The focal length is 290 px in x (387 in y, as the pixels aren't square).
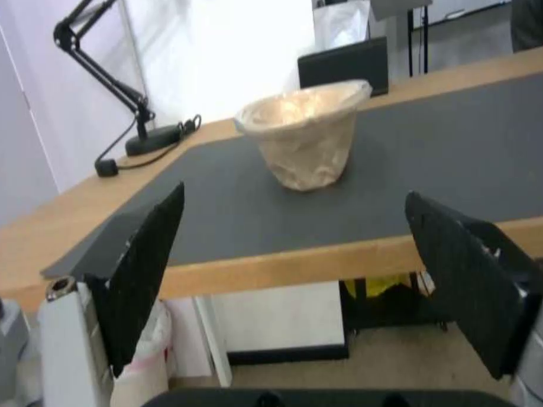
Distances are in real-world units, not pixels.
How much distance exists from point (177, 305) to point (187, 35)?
729 mm

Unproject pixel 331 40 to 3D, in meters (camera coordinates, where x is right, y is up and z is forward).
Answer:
(0.139, 0.283, 0.664)

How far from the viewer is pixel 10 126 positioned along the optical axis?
2.875 feet

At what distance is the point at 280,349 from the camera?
46.45 inches

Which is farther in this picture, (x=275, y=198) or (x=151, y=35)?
(x=151, y=35)

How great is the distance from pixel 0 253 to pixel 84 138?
2.100 ft

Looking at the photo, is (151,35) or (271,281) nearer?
(271,281)

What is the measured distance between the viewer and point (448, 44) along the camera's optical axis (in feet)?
7.81

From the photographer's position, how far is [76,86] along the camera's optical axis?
0.89 m

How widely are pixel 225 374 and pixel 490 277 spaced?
1220 mm

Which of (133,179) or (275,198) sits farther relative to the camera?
(133,179)

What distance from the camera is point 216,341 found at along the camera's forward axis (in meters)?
1.11

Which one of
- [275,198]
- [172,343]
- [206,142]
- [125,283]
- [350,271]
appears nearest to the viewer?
[125,283]

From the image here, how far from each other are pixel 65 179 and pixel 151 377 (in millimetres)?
596

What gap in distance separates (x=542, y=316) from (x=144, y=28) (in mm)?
977

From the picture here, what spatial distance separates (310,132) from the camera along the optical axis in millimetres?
254

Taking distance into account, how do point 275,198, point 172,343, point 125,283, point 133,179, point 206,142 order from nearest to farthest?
point 125,283 < point 275,198 < point 133,179 < point 206,142 < point 172,343

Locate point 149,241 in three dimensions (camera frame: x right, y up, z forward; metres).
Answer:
(-0.043, -0.010, 0.101)

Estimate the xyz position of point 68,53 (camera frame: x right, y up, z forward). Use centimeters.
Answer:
(-48.5, 26.9, 68.1)

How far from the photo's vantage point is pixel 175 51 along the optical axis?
84.1cm

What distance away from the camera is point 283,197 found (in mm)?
331

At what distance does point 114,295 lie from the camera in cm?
8.1

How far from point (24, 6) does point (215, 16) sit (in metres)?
0.57
